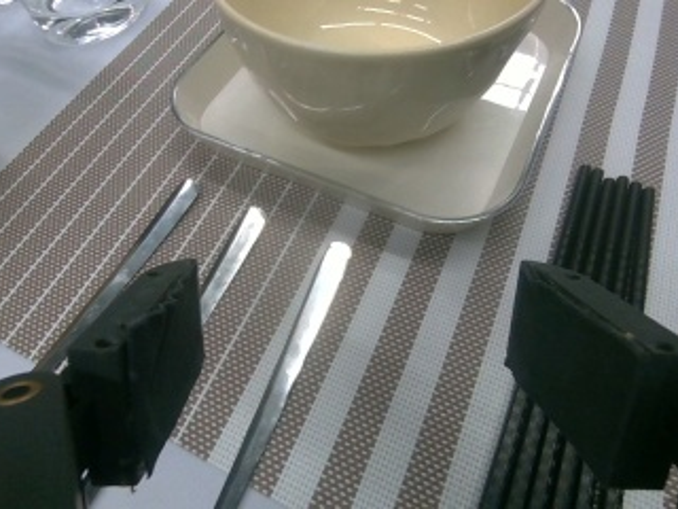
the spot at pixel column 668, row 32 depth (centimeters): 23.7
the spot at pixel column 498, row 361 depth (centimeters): 15.6
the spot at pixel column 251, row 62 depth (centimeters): 15.5
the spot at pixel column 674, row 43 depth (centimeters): 23.3
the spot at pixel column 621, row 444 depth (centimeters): 7.0
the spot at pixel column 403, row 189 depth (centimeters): 18.8
